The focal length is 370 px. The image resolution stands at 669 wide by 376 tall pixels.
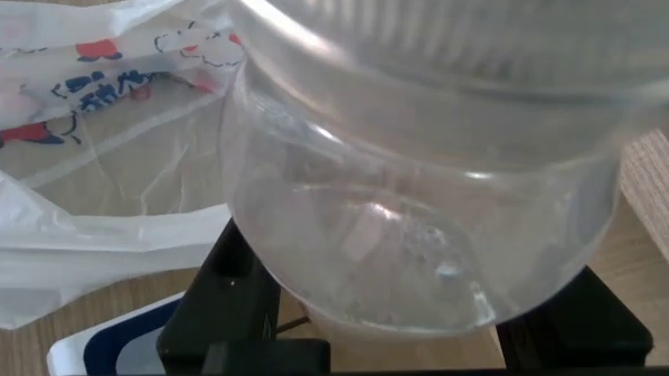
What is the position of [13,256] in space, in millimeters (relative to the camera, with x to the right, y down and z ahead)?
(-160, 34, 186)

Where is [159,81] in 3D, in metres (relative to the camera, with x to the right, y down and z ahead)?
(-0.160, -0.098, 0.336)

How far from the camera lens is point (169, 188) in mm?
302

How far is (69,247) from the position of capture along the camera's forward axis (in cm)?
18.5

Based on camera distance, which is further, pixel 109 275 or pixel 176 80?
pixel 176 80

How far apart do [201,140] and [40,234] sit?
180 millimetres

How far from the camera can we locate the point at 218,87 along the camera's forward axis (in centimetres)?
36.3

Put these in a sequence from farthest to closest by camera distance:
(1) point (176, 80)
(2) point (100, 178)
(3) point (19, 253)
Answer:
(1) point (176, 80)
(2) point (100, 178)
(3) point (19, 253)

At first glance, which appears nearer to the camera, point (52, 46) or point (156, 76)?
point (52, 46)

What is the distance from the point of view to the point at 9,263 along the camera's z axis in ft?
0.616

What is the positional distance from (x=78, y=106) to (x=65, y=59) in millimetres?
37

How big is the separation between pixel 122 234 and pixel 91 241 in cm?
1.4

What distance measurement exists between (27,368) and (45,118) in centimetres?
17.0

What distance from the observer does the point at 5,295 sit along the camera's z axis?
20.2 cm

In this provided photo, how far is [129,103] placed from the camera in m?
0.317

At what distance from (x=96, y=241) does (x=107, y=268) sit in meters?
0.043

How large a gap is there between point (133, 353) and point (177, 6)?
253 millimetres

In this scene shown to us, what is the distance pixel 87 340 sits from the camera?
0.628 feet

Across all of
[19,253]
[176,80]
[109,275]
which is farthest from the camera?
[176,80]

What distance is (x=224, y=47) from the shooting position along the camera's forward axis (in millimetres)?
329

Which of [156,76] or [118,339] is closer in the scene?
[118,339]

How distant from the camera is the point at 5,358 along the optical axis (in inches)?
8.53

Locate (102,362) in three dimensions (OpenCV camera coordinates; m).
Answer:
(-0.119, 0.090, 0.191)
